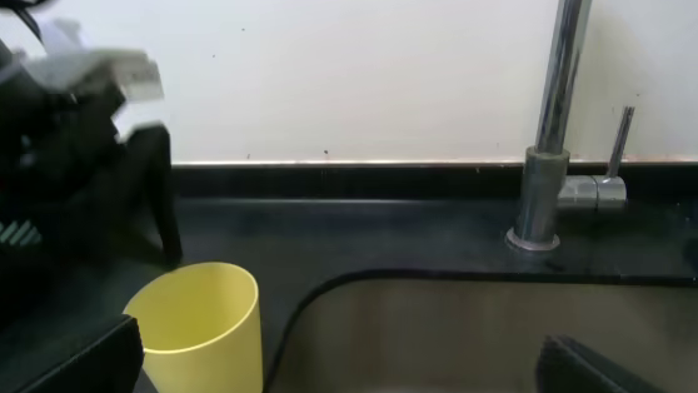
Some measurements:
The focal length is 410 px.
The camera is separated from the spot at pixel (x=393, y=16) by 43.0 cm.
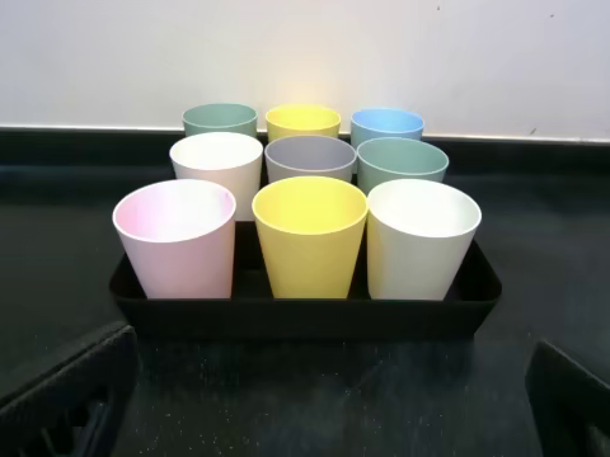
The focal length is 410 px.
The camera is separated from the spot at pixel (x=239, y=320) by 27.6 cm.
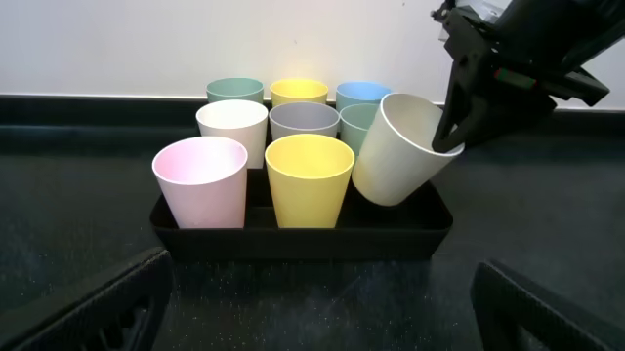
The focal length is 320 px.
The camera is separated from the cream cup near (x=399, y=155) by 23.7 cm.
